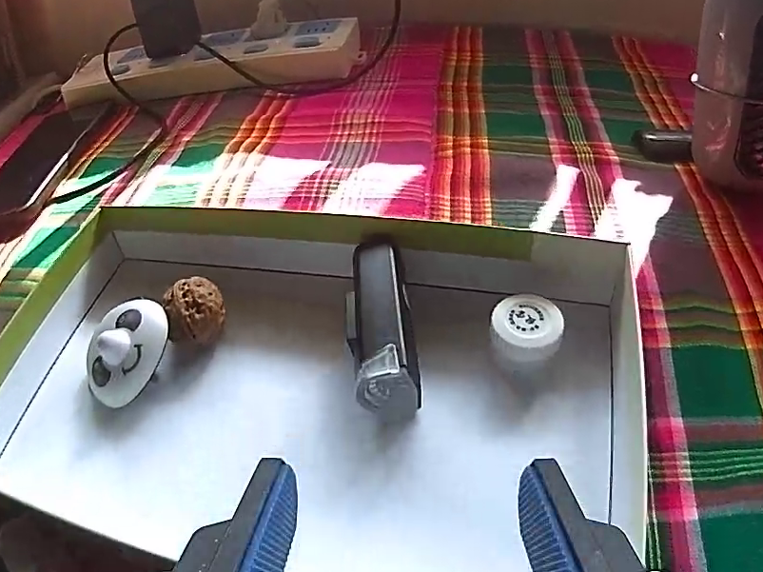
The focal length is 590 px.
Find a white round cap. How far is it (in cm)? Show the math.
Position in the image: (528, 325)
Edges: (490, 334), (563, 334)
Apparent span = 563 - 490 = 73 px
Physical span ~ 2.6 cm
Depth = focal length * physical span / apparent span = 590 * 2.6 / 73 = 21.0 cm
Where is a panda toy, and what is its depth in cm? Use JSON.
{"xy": [127, 349], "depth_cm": 20.8}
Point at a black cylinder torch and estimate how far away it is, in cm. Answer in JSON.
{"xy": [383, 337], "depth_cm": 19.7}
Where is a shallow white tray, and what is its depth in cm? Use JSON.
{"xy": [632, 355], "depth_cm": 18.5}
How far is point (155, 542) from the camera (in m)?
0.18
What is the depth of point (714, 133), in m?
0.27
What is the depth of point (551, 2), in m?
0.44
